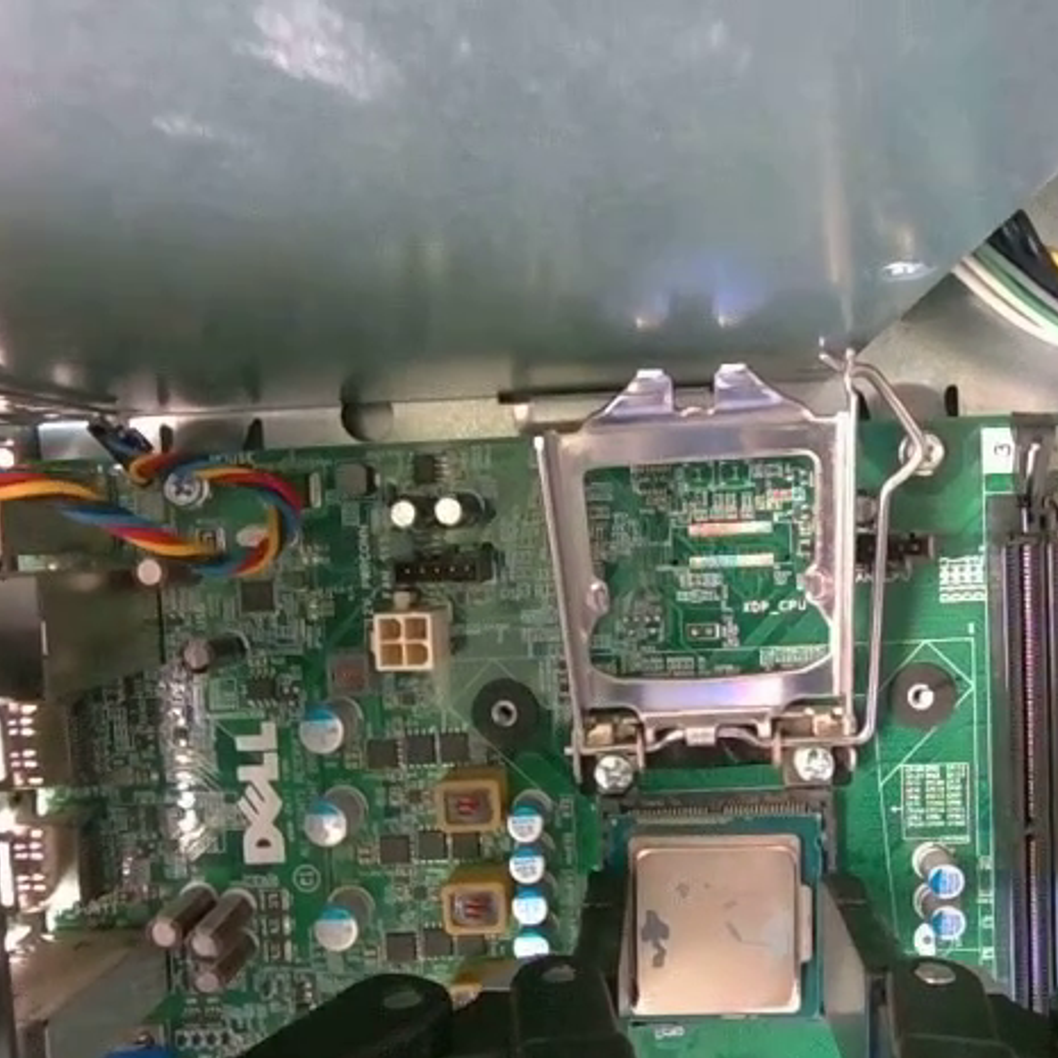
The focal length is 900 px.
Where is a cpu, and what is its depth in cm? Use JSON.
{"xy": [720, 922], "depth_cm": 15.5}
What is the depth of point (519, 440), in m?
0.159
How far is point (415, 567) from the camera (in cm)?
15.4
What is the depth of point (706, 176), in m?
0.062
